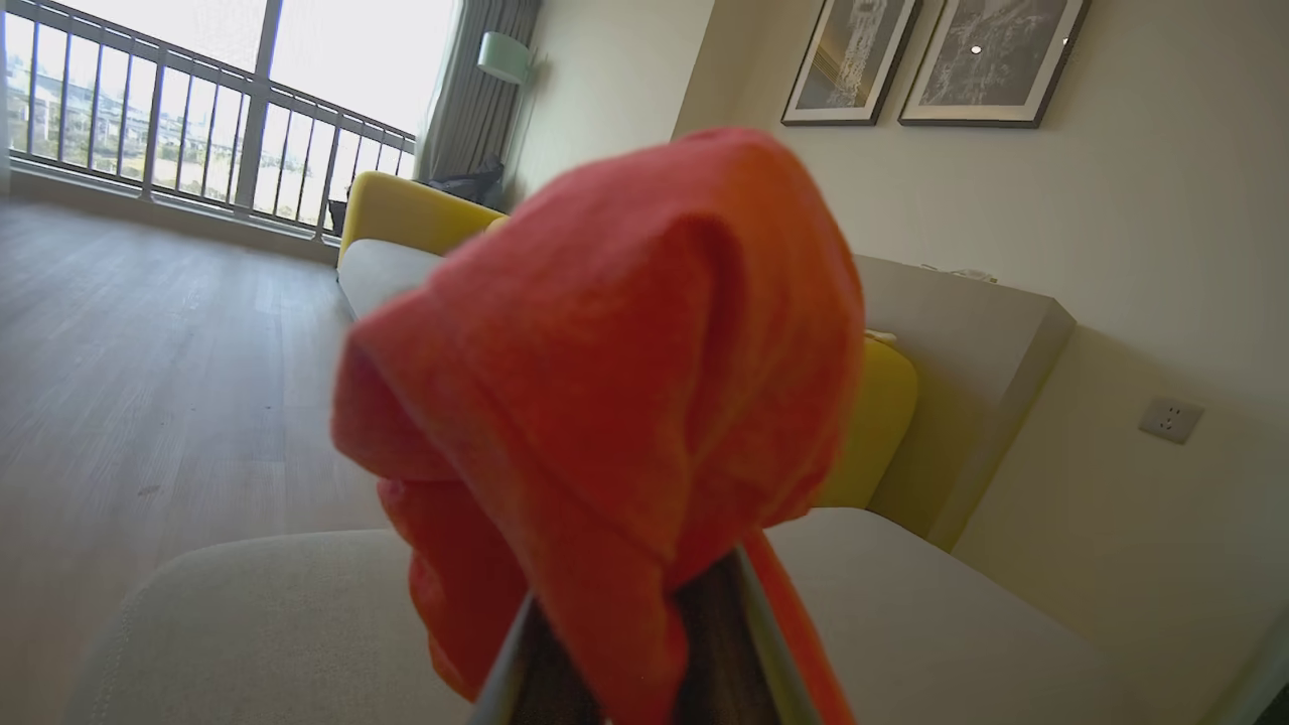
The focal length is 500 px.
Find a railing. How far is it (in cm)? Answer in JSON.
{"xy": [101, 127], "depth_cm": 233.3}
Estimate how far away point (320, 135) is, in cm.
286.3
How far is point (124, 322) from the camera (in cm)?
140.2
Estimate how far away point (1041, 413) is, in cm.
110.5
